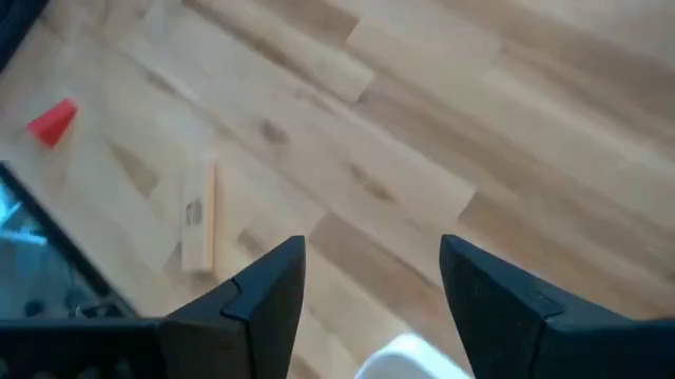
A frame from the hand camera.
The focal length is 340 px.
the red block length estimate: 0.06 m.
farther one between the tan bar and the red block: The red block.
